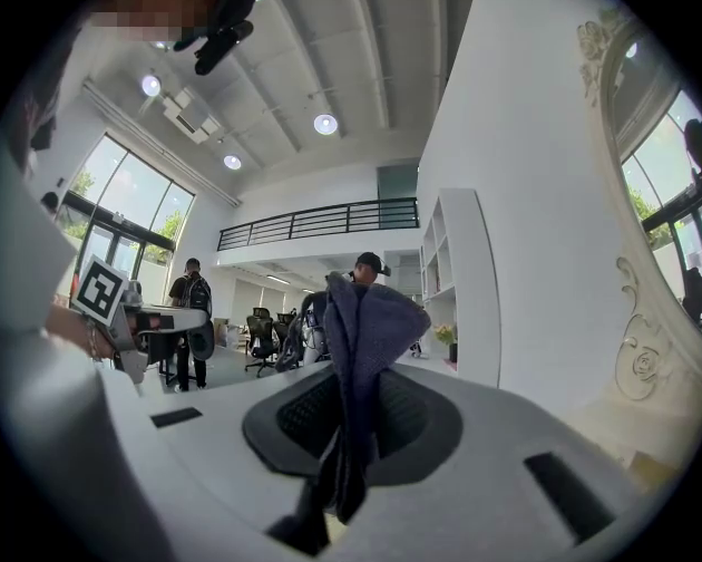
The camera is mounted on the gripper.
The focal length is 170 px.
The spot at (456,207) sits 0.9 metres from the camera.
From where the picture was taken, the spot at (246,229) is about 4.7 metres away.
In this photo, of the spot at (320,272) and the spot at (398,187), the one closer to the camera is the spot at (398,187).
